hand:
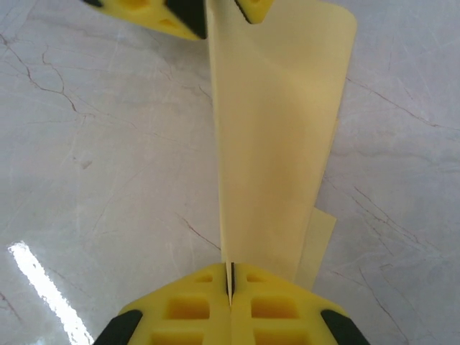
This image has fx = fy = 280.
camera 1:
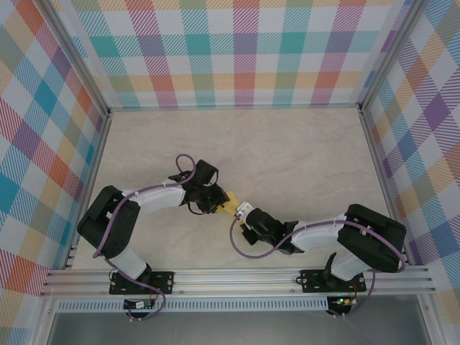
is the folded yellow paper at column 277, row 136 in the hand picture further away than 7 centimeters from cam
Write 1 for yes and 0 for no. 1
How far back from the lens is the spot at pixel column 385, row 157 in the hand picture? 12 centimeters
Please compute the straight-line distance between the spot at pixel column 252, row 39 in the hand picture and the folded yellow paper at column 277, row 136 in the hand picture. 5 centimeters
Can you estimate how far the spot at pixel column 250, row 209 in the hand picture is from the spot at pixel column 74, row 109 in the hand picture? 9 centimeters
